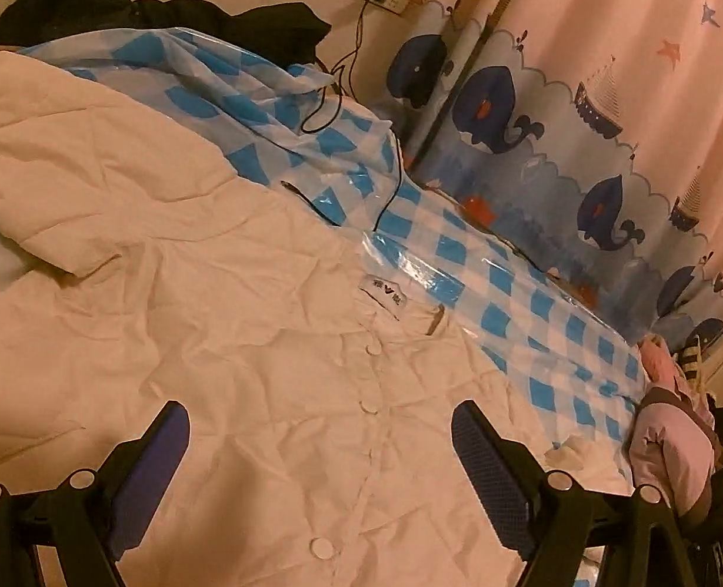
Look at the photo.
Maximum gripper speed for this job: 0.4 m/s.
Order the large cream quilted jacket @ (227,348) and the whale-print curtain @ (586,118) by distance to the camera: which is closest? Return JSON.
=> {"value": "large cream quilted jacket"}
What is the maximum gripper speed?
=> 0.4 m/s
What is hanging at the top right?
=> It is a curtain printed with whales and sailing boats.
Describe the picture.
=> A cream quilted jacket with buttons lies spread out by a blue-and-white checked plastic sheet, with a patterned curtain behind and two gripper fingers in the foreground.
